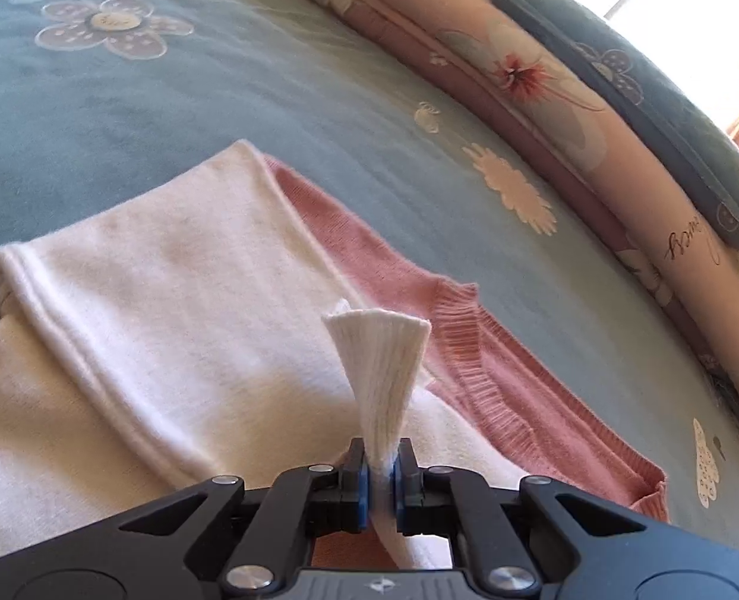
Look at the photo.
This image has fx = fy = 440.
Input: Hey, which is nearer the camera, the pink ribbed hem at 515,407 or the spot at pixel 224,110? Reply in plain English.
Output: From the camera's viewpoint, the closer of the pink ribbed hem at 515,407 and the spot at pixel 224,110 is the pink ribbed hem at 515,407.
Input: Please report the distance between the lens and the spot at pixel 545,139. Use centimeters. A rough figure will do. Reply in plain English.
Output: In camera coordinates, the spot at pixel 545,139 has a depth of 59 cm.
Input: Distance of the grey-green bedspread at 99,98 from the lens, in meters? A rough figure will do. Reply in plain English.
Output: The depth of the grey-green bedspread at 99,98 is 0.22 m.
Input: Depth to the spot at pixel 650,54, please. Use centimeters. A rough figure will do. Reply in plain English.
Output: Seen from the camera, the spot at pixel 650,54 lies at a depth of 161 cm.
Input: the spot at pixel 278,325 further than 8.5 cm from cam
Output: Yes
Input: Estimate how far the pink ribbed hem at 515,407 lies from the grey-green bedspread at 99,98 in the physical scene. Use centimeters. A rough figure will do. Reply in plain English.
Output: The distance separating the grey-green bedspread at 99,98 and the pink ribbed hem at 515,407 is roughly 32 cm.
